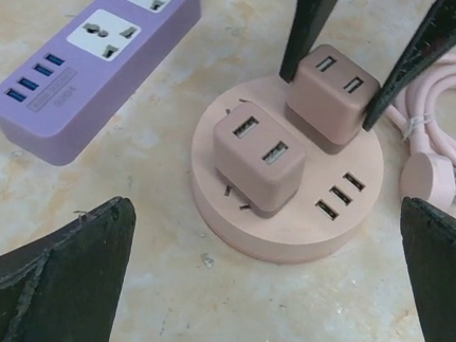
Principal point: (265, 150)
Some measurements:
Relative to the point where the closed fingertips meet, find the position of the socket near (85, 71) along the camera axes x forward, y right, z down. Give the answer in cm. (11.7, -10.5, -6.5)
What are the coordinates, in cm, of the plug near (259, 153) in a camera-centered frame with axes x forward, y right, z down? (19.7, -0.2, 0.1)
